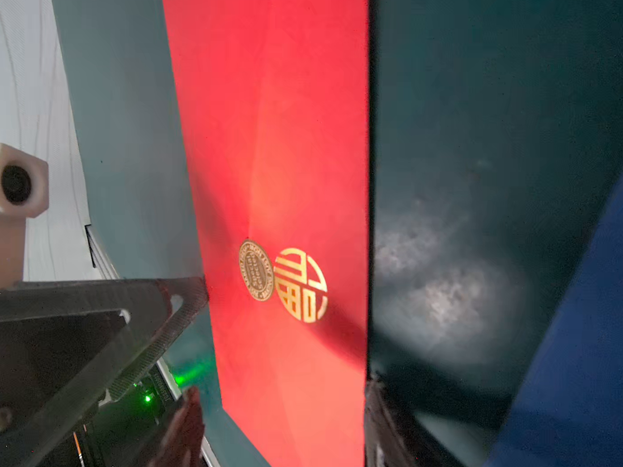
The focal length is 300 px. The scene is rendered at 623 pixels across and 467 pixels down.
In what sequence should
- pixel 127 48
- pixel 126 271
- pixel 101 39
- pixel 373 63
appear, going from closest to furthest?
pixel 373 63, pixel 127 48, pixel 101 39, pixel 126 271

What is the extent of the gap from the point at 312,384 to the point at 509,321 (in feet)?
0.246

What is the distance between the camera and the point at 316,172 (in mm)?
92

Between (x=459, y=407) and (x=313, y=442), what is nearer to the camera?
(x=459, y=407)

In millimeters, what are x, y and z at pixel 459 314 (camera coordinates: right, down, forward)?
(33, 17, 74)

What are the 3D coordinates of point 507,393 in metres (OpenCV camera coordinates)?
(0.042, 0.032, 0.070)

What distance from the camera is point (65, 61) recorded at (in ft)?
0.992

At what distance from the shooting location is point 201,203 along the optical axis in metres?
0.148

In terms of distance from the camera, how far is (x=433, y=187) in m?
0.071

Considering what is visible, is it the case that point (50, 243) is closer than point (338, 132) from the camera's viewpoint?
No

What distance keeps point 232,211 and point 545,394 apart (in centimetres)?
11.0

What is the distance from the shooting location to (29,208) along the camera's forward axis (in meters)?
0.129

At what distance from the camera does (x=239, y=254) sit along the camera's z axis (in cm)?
13.4

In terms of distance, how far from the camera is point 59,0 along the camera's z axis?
264 mm

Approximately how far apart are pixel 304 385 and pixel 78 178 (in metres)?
0.441

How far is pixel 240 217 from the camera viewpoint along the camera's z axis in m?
0.126

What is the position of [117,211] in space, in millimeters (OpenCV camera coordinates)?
(-192, -21, 275)

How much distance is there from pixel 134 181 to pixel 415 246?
219 mm

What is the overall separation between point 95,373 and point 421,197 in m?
0.120

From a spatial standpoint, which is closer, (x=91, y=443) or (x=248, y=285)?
(x=248, y=285)

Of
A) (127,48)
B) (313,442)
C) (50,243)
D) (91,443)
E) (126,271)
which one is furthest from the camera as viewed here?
(50,243)

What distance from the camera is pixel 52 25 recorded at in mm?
296
